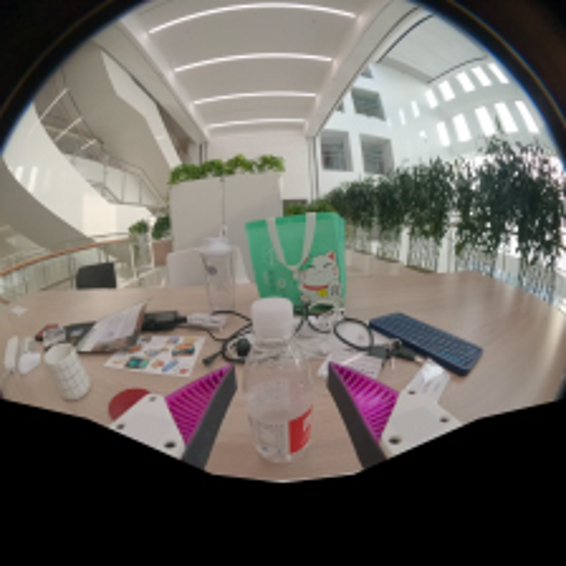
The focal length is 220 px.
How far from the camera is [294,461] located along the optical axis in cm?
16.9

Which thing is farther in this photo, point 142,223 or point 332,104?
point 332,104

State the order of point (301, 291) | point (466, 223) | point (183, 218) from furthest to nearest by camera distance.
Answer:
point (183, 218) → point (466, 223) → point (301, 291)

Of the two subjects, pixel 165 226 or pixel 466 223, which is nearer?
pixel 466 223

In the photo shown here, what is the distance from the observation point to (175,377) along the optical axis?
1.014 feet

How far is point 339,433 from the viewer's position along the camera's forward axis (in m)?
0.205

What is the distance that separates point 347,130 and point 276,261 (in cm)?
658.7

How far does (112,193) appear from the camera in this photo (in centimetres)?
353.1

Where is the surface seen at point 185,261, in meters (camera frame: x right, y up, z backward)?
(-0.460, 0.094, -0.956)

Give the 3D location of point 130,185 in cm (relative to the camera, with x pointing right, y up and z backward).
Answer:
(-390.3, 243.0, -413.6)

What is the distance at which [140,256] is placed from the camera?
284.1 centimetres

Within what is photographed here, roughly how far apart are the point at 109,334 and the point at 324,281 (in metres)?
0.560

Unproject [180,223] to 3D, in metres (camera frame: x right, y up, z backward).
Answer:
(-1.364, 0.765, -2.609)

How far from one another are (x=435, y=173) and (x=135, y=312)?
3.067 metres

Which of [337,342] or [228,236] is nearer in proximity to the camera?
[337,342]

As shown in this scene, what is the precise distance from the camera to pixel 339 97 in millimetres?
3637

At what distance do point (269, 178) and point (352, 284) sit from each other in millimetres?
2286

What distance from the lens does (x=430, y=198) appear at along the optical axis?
2.144 metres

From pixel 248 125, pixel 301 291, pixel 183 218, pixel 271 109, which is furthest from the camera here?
pixel 248 125

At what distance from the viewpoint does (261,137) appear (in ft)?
20.054

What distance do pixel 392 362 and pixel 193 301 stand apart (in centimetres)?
61.8

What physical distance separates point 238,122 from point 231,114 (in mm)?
607

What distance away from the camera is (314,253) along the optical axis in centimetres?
53.9
